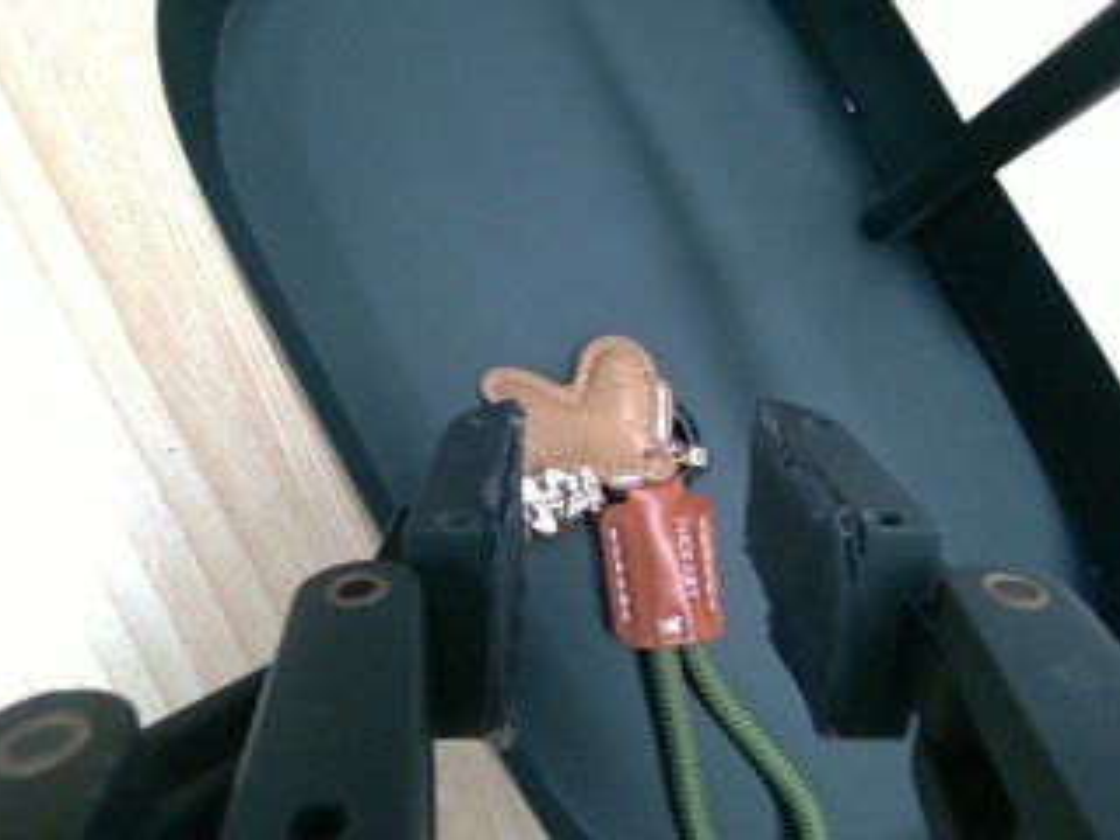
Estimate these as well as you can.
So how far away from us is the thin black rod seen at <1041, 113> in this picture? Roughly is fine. Approximately 14 cm.
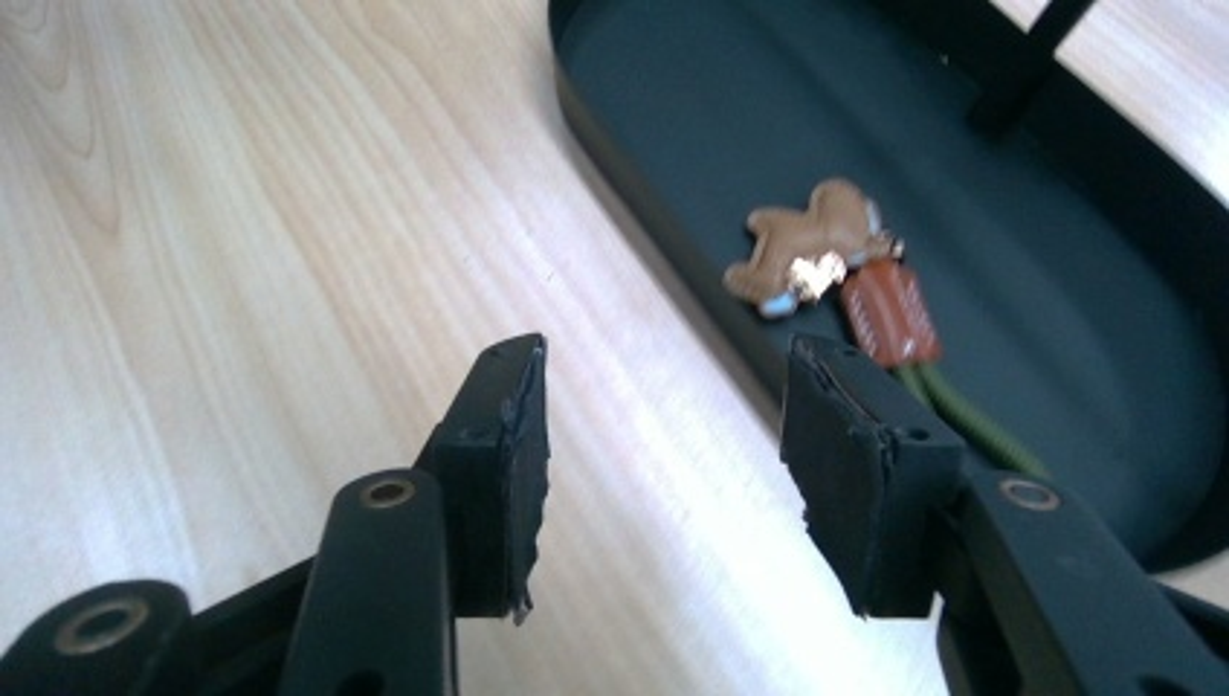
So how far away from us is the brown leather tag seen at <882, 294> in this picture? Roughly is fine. Approximately 21 cm.
